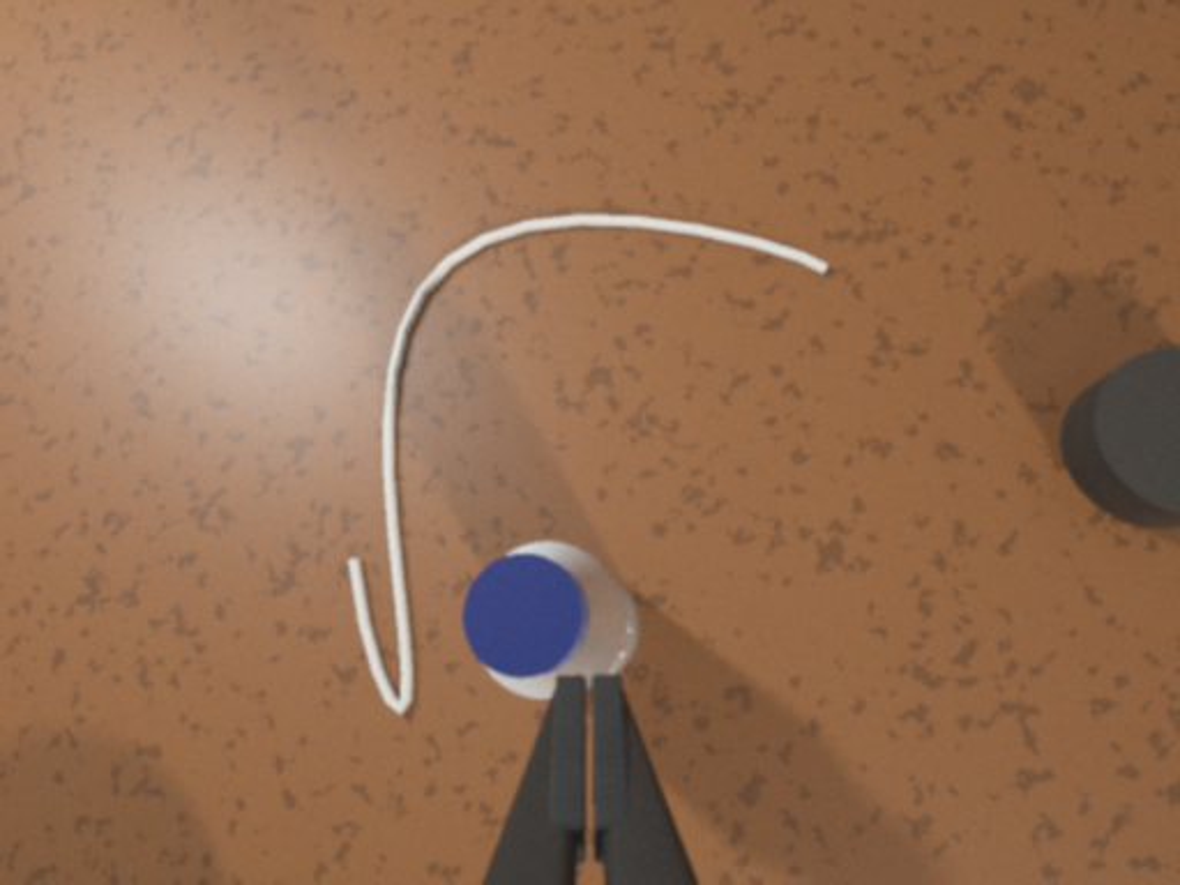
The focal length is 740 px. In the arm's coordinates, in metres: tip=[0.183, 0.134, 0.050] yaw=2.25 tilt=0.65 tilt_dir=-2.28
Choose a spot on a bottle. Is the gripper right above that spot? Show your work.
Bottle: pixel (549, 618)
Going straight down, the gripper lands at: (642, 668)
Error right in the image ≈ -0.015 m
Error up in the image ≈ 0.015 m
Image right, in the arm's axes = (cos(yaw), sin(yaw)) = (cos(2.25), sin(2.25)) = (-0.628, 0.778)
Image up, in the arm's axes = (-sin(yaw), cos(yaw)) = (-0.778, -0.628)
Move = error right × image right + error up × image up = -0.015 × (-0.628, 0.778) + 0.015 × (-0.778, -0.628) = (-0.002, -0.021) m
New position = tip + move = (0.183, 0.134) + (-0.002, -0.021) = (0.181, 0.113) m
Distance to move = √((-0.002)² + (-0.021)²) = 0.021 m
Lined up (within 0.02 m)? 0.021 ≥ 0.02, so no
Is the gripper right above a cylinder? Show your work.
Cylinder: pixel (1130, 441)
Going straight down, the gripper lands at: (642, 668)
Error right in the image ≈ 0.162 m
Error up in the image ≈ 0.070 m
Image right, in the arm's axes = (cos(yaw), sin(yaw)) = (cos(2.25), sin(2.25)) = (-0.628, 0.778)
Image up, in the arm's axes = (-sin(yaw), cos(yaw)) = (-0.778, -0.628)
Move = error right × image right + error up × image up = 0.162 × (-0.628, 0.778) + 0.070 × (-0.778, -0.628) = (-0.156, 0.082) m
New position = tip + move = (0.183, 0.134) + (-0.156, 0.082) = (0.027, 0.216) m
Distance to move = √((-0.156)² + 0.082²) = 0.176 m
Lined up (within 0.02 m)? 0.176 ≥ 0.02, so no
